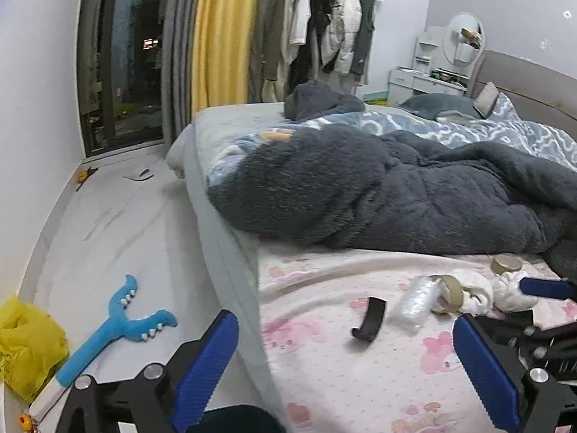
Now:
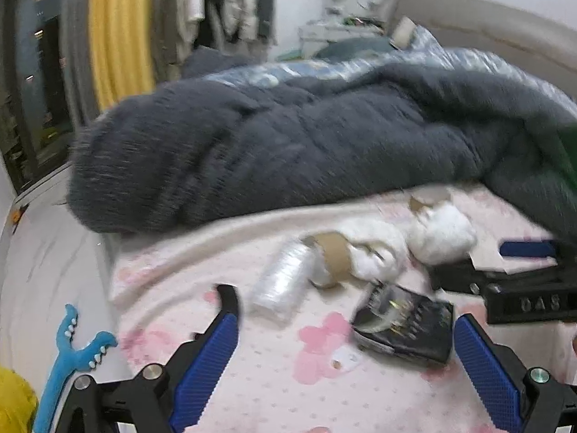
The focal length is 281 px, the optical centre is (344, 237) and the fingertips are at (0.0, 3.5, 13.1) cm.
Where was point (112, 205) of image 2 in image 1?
[280, 214]
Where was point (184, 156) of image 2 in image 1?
[350, 194]
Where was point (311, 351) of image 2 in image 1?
[431, 353]
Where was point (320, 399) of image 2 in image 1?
[436, 385]
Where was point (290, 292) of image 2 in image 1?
[422, 312]
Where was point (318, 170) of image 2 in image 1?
[436, 228]
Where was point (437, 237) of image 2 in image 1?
[515, 293]
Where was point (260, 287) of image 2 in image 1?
[405, 305]
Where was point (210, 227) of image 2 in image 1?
[354, 253]
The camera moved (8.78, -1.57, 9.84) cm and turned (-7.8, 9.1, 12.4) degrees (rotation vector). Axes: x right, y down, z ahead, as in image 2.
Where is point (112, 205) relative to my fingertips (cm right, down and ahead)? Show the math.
In image 1: (280, 214)
Lens distortion: too large to triangulate
Estimated depth: about 19.6 cm
Right of the camera: about -21.7 cm
Down from the camera: about -3.0 cm
Offset = (right, down, depth) - fingertips = (-21.7, -3.0, 19.6) - (0.0, 3.5, 13.1) = (-21.7, -6.5, 6.5) cm
Would closing now pinch that exact spot? no
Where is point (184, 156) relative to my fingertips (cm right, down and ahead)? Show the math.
In image 1: (350, 194)
Lens distortion: too large to triangulate
Estimated depth: about 22.5 cm
Right of the camera: about -15.0 cm
Down from the camera: about -7.5 cm
Offset = (right, down, depth) - fingertips = (-15.0, -7.5, 22.5) - (0.0, 3.5, 13.1) = (-15.0, -11.0, 9.4) cm
Would closing now pinch that exact spot? no
